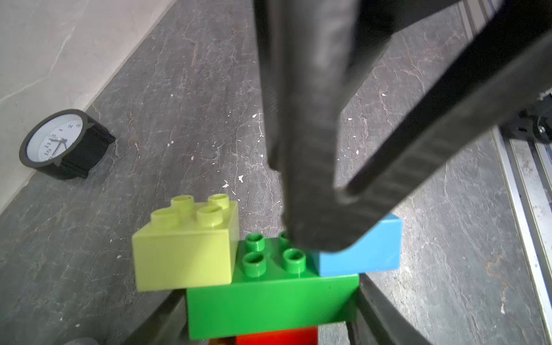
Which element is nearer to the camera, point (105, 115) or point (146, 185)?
point (146, 185)

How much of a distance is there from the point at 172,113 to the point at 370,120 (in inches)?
13.65

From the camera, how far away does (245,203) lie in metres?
0.270

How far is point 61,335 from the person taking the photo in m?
0.219

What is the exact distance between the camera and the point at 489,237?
229 millimetres

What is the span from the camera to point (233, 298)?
69 millimetres

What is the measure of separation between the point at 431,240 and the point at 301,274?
244mm

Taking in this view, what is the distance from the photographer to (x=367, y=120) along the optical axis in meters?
0.317

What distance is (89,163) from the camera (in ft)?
1.021

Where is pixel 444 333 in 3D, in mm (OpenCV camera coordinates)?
(171, 160, 195)

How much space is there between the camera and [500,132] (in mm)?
286

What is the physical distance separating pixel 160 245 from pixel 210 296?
0.079 feet

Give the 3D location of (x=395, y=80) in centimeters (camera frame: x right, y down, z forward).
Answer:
(21.7, -14.2, 34.9)

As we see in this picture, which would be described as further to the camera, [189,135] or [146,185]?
[189,135]

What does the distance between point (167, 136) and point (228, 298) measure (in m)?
0.324

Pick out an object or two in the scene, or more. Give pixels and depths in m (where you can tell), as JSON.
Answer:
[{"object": "green brick", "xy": [268, 302], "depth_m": 0.070}, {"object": "red brick", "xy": [277, 335]}]

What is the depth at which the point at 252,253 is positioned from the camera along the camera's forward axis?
0.257ft

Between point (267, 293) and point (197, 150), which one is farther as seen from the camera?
point (197, 150)
